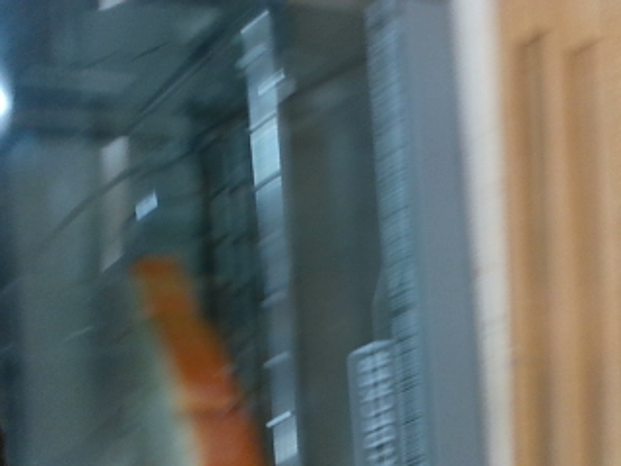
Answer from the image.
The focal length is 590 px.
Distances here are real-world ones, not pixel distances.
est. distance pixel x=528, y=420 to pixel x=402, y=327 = 2.0 inches
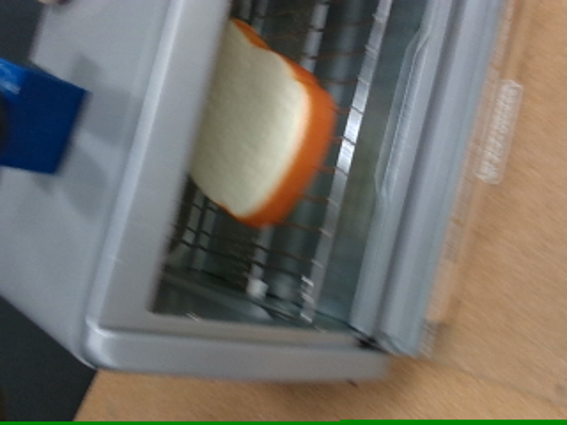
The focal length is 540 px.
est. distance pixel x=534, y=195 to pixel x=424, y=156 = 3.3 inches
